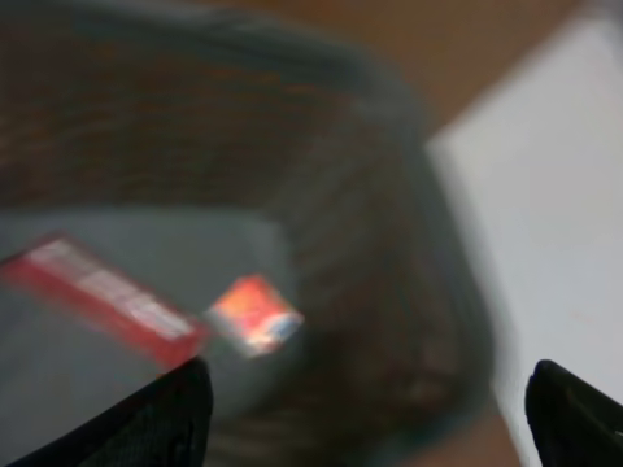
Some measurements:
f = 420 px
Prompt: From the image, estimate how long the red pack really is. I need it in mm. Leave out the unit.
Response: 178

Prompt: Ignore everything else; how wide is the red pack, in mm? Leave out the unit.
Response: 49

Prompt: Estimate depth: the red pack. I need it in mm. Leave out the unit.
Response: 389

